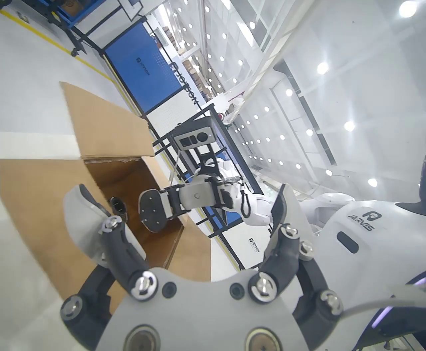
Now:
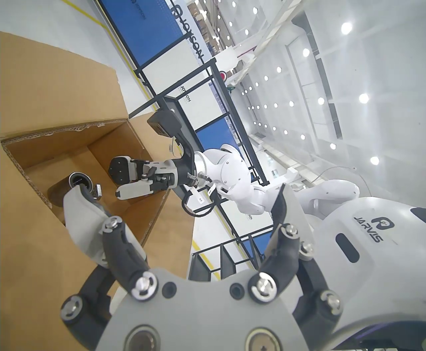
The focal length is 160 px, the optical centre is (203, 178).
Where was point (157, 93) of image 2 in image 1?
[160, 135]
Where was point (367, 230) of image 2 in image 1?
[360, 223]
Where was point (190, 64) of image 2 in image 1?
[189, 109]
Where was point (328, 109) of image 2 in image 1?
[318, 139]
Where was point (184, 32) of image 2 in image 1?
[182, 84]
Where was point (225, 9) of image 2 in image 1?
[214, 63]
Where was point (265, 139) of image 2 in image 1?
[262, 171]
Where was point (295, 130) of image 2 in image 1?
[289, 160]
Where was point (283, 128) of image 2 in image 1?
[277, 159]
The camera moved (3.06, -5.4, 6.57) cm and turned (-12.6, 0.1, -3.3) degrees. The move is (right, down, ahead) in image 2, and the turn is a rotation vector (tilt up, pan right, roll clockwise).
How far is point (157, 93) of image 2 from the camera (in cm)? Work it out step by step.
In image 1: (160, 135)
Lens distortion: small
Without the rotation = (160, 135) rotated by (12.6, -0.1, 3.3) degrees = (160, 91)
Parallax in x = 160 − 157 = 3 px, too small to triangulate
Estimated depth ≈ 278.9 cm
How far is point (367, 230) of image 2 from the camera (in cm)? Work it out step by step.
In image 1: (360, 223)
Lens distortion: too large to triangulate
Estimated depth ≈ 28.2 cm
